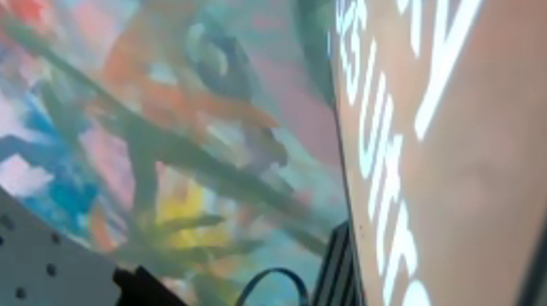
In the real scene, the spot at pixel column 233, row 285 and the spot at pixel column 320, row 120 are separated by 0.53 meters, point to point.
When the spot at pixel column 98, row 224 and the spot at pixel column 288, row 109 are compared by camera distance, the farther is the spot at pixel column 98, row 224.
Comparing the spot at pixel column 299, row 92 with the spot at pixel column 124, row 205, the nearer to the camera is the spot at pixel column 299, row 92.
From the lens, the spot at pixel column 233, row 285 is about 1.42 meters away.
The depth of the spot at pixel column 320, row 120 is 1.02 meters.
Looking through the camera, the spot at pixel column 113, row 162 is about 1.25 meters away.
